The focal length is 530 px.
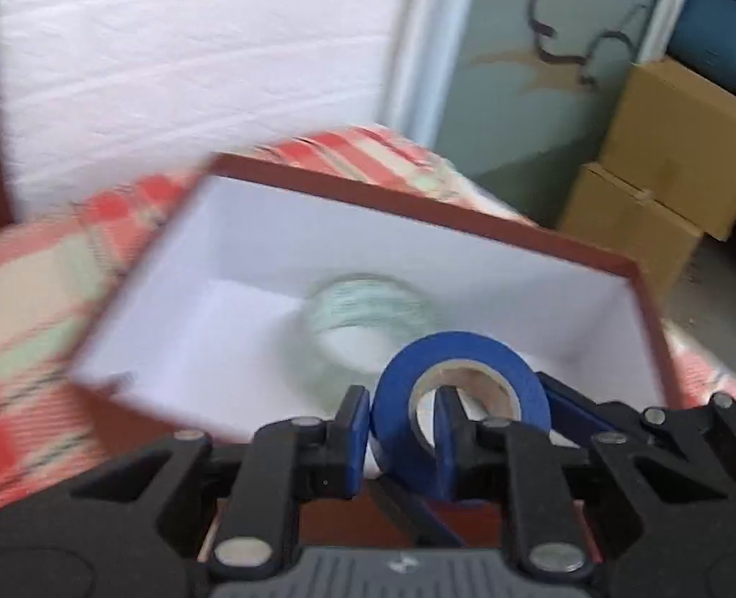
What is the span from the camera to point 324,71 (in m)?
0.569

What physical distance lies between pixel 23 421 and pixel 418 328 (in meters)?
0.255

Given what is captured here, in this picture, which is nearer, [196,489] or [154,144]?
[196,489]

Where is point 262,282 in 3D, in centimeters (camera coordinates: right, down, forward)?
(-7.5, -1.1, 37.1)

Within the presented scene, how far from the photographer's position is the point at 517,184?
42.11 inches

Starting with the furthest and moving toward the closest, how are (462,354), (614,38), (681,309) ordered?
(681,309), (614,38), (462,354)

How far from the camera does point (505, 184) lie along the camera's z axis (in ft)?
3.393

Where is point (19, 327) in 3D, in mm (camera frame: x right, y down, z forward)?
(-234, 21, 302)

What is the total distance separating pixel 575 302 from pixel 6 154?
44.3cm

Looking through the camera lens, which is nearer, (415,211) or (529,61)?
(415,211)

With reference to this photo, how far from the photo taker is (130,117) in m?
0.435

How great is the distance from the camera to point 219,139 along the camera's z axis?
0.528m

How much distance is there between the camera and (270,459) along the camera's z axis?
8.6cm

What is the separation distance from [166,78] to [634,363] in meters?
0.446

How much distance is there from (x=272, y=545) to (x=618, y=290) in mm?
312

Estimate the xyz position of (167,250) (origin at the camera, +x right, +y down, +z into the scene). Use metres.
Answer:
(-0.106, -0.025, 0.267)

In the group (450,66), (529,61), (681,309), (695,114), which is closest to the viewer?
(450,66)

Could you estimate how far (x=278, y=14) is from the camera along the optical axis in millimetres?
477

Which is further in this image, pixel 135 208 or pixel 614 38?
pixel 614 38

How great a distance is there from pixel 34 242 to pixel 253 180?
19.6cm

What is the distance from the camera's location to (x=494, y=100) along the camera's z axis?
2.684 feet

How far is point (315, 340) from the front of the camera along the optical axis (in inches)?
11.57

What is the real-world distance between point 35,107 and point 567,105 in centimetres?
100.0
